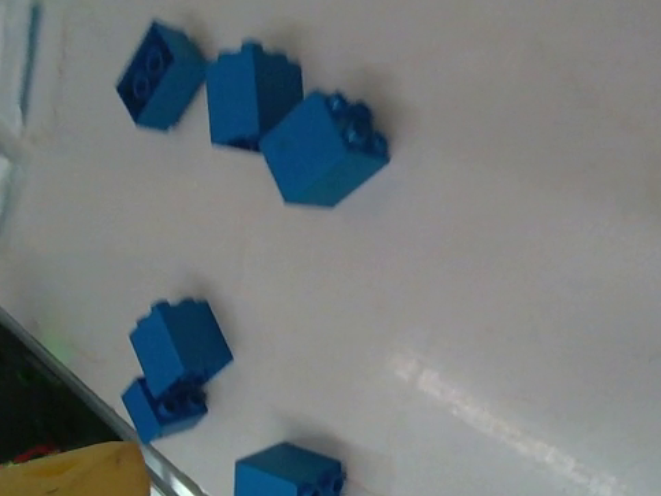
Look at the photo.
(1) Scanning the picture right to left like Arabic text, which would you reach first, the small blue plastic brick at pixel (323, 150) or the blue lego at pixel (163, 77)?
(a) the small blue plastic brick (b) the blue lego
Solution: a
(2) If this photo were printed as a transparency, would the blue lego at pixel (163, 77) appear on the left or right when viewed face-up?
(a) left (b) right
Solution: a
